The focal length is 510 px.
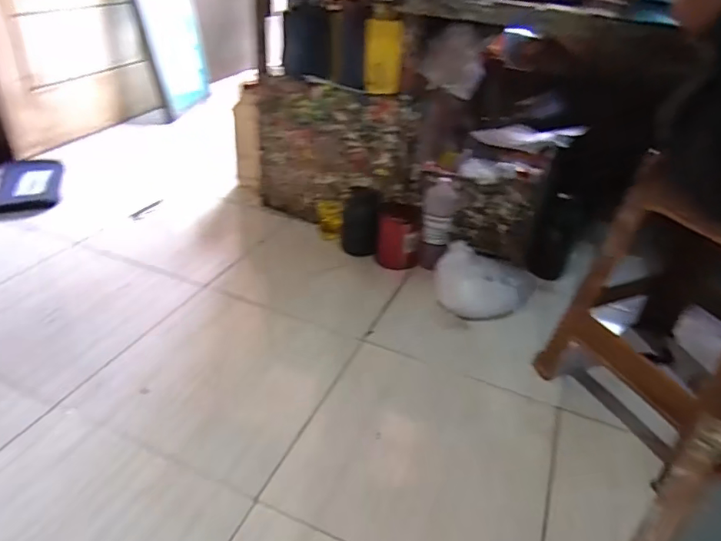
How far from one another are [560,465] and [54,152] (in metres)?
1.843

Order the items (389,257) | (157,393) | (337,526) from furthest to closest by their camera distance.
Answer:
(389,257), (157,393), (337,526)

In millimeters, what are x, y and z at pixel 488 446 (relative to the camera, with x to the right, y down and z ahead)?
(213, 292, 854)

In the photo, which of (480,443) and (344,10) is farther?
(344,10)

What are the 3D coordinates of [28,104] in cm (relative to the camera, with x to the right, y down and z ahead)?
(-109.9, -55.1, 170.0)

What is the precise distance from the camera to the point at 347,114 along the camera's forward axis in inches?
50.07

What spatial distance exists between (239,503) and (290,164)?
92.1 centimetres

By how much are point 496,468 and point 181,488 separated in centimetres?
48.9

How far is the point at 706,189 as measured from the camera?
2.289 ft

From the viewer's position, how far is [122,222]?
4.661ft

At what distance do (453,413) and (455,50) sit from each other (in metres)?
0.785

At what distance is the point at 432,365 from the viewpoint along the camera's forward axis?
3.412ft

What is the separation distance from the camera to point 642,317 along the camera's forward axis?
1169 mm

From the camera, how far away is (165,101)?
217.4 centimetres

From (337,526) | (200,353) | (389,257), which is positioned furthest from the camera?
(389,257)

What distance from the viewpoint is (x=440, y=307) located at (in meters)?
1.168

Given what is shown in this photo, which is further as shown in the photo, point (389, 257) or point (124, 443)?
point (389, 257)

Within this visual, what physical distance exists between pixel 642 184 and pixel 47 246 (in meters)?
1.311

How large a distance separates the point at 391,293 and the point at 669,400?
2.029 feet

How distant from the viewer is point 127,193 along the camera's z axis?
1.591 meters

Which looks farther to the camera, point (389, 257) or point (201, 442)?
point (389, 257)

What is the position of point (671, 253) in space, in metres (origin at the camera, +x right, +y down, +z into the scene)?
(0.676, -0.038, 1.103)

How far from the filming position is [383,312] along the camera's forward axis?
119.5 cm
